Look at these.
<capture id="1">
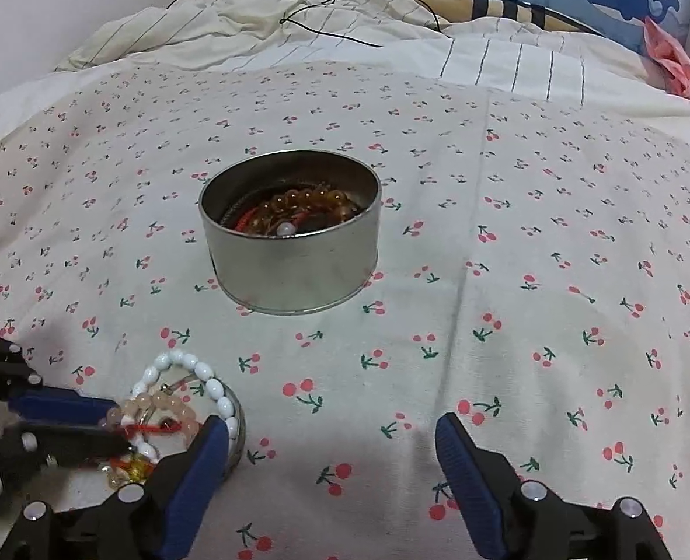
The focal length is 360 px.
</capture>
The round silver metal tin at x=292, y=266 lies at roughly 0.164 m from the camera.
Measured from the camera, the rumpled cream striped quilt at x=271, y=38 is 0.647 m away.
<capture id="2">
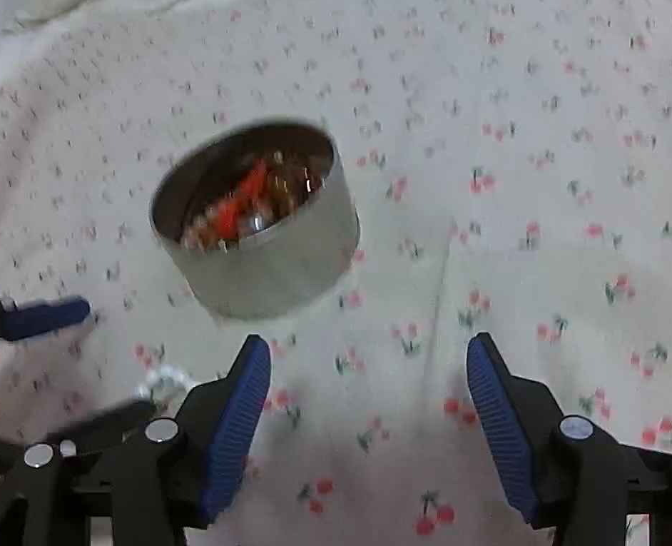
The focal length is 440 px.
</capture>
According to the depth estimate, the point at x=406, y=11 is 0.340 m from the camera.
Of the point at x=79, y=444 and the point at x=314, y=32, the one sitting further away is the point at x=314, y=32.
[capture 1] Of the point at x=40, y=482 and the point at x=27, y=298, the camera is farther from the point at x=27, y=298.
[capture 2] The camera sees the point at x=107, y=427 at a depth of 0.160 m.
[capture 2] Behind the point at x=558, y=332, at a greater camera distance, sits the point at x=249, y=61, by 0.214 m.
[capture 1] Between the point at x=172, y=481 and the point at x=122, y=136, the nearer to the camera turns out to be the point at x=172, y=481.
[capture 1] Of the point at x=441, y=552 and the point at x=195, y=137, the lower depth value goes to the point at x=441, y=552.
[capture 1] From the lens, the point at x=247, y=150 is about 0.310 m away.
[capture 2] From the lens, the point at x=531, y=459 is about 0.071 m away.
